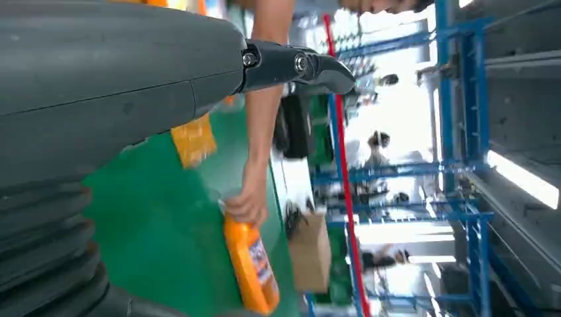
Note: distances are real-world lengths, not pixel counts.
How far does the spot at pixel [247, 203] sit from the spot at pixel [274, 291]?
22.8cm
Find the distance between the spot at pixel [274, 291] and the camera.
62.3cm
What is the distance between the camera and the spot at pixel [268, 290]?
60.3cm
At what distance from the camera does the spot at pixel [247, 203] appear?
54.1cm
